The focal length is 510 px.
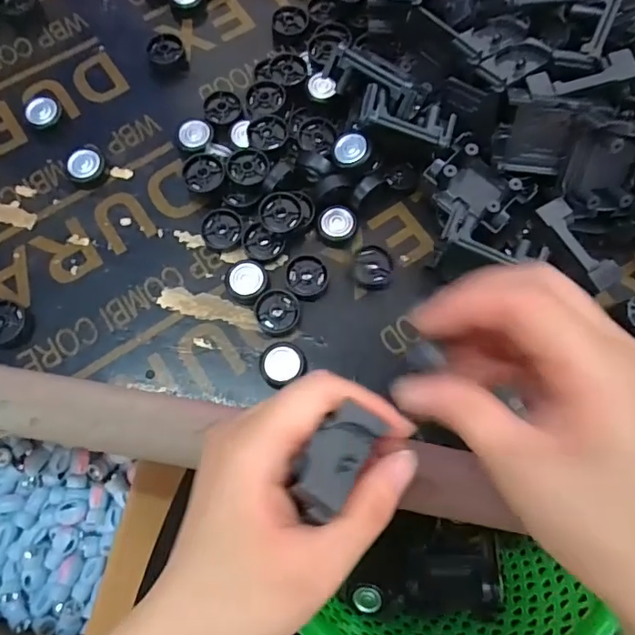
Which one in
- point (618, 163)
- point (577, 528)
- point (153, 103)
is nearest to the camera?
point (577, 528)

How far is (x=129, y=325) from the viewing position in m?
0.28

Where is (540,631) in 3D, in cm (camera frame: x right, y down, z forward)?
(13.4, 18.9, 30.7)

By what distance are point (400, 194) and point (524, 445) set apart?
0.578ft

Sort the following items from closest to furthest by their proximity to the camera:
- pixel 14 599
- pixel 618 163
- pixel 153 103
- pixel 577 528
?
pixel 577 528 < pixel 618 163 < pixel 153 103 < pixel 14 599

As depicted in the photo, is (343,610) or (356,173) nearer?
(356,173)

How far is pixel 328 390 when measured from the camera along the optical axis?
0.624ft

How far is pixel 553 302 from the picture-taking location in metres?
0.17

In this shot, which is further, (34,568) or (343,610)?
(34,568)

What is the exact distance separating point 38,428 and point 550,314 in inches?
9.36

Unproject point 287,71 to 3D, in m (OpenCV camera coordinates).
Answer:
(-0.018, -0.152, 0.315)

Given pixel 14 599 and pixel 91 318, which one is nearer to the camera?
pixel 91 318

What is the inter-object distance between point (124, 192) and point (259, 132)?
89 mm

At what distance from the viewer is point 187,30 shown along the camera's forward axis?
343 millimetres

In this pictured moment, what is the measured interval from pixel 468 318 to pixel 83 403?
0.19 m

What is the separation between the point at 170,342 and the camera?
27.9 centimetres

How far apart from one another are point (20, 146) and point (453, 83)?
26.3cm

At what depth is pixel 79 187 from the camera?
305 mm

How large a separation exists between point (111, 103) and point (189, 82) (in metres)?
0.05

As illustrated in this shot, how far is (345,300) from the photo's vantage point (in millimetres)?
291

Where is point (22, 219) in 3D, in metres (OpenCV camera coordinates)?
(-0.173, -0.057, 0.299)

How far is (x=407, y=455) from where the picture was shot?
196 mm

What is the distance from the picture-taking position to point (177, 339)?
28.0 centimetres
